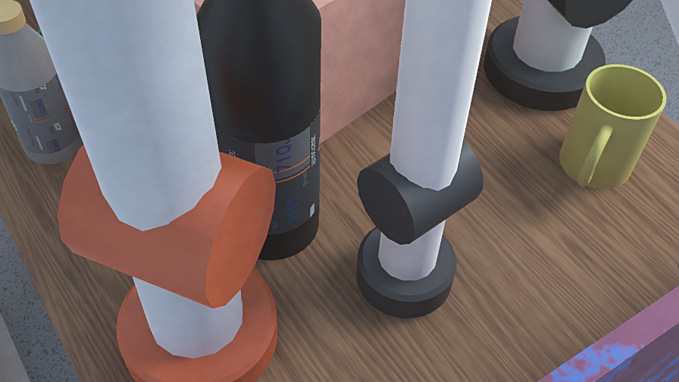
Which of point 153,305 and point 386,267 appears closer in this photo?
point 153,305

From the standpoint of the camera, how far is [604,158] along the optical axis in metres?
0.718

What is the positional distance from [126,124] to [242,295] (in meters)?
0.268

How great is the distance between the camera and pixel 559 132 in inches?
31.38

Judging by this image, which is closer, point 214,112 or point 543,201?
point 214,112

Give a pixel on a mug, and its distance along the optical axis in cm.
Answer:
(610, 126), 68.7 cm

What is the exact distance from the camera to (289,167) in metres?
0.596

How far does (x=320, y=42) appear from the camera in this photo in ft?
1.767

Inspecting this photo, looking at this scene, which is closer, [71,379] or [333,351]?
[333,351]

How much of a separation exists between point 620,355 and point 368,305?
8.83 inches

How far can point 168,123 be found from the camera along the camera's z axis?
39.2cm

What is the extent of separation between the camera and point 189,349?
0.577 meters

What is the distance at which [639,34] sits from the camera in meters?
2.154

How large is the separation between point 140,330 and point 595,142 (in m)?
0.419

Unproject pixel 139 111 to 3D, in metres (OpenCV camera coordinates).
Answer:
(-0.098, -0.039, 0.377)

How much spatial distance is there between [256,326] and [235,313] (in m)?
0.031

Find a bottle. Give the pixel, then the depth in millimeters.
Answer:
(34, 91), 679 millimeters

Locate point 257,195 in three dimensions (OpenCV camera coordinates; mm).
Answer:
(-53, 3, 492)

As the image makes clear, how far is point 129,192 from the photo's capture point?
42.8 cm
